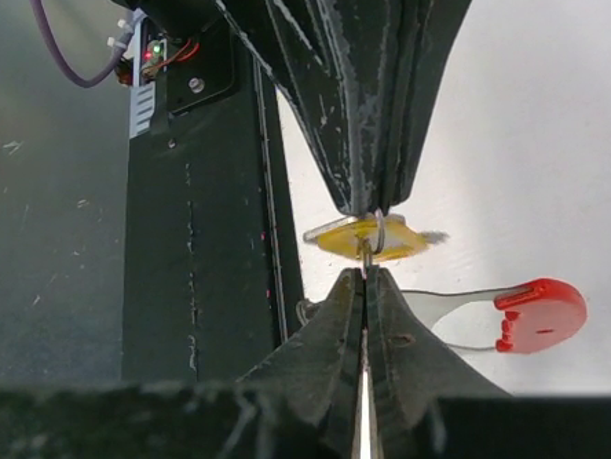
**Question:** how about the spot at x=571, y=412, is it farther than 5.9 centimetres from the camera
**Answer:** No.

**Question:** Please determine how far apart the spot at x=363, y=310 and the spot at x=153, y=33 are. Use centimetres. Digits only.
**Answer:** 55.0

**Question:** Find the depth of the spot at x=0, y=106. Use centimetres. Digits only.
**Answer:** 67.9

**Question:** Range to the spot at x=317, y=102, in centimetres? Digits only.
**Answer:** 12.5

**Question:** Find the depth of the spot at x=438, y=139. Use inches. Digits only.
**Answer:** 15.9

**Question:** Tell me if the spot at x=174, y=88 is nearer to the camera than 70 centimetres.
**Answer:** Yes.

